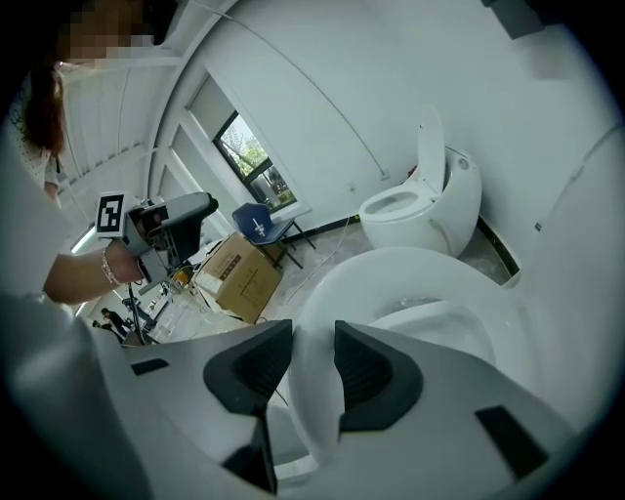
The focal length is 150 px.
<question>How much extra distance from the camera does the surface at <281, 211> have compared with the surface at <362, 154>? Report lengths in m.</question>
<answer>0.86m</answer>
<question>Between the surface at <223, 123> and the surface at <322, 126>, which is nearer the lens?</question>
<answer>the surface at <322, 126></answer>
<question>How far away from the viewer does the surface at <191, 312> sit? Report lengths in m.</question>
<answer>2.07m</answer>
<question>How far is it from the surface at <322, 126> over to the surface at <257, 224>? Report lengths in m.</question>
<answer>1.10m</answer>
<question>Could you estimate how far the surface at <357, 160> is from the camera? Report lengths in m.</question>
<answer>1.18m</answer>
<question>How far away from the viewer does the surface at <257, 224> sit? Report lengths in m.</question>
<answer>1.43m</answer>
